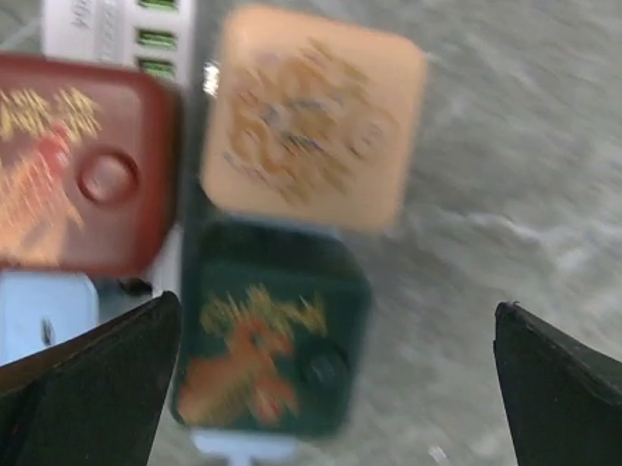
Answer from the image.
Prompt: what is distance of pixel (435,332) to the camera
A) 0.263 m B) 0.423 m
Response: A)

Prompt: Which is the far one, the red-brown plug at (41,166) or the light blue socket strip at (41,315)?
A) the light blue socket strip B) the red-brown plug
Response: A)

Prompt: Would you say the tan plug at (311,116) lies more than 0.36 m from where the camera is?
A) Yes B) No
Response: B)

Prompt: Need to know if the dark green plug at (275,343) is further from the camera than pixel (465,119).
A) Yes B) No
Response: B)

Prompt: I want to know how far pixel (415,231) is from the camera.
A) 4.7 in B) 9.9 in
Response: B)

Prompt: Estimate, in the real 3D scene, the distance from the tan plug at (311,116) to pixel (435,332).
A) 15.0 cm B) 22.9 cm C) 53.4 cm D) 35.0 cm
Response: A)

